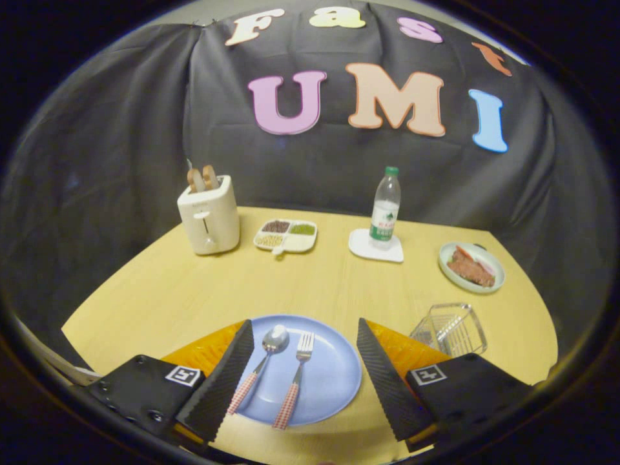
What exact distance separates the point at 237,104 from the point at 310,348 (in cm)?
87.9

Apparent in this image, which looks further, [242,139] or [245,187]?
[245,187]

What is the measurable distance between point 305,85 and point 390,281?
736 millimetres

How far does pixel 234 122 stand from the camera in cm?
66.6

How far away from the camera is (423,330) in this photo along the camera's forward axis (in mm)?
240

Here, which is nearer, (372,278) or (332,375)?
(332,375)

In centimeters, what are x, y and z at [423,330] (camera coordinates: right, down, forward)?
(16.4, 15.9, 24.0)

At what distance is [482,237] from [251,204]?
0.90 m

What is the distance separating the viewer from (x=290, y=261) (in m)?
0.48

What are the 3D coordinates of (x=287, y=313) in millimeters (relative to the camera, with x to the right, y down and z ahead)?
(-41, 165, 350)

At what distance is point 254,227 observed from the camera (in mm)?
617

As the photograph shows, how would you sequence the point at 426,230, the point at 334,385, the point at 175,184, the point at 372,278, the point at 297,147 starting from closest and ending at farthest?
1. the point at 334,385
2. the point at 372,278
3. the point at 426,230
4. the point at 297,147
5. the point at 175,184

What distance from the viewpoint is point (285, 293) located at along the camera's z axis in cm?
39.5

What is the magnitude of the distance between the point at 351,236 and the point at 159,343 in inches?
21.12

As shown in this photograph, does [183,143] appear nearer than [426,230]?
No

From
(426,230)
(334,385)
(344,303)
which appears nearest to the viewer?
(334,385)

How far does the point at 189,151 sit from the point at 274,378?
0.96 m

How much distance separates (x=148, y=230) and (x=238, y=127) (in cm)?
63.7

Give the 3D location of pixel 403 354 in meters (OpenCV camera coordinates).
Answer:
(0.049, 0.072, 0.084)

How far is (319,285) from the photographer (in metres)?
0.41

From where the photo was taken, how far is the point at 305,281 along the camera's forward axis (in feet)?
1.39

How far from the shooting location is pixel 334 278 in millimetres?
431

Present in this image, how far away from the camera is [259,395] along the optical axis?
196mm
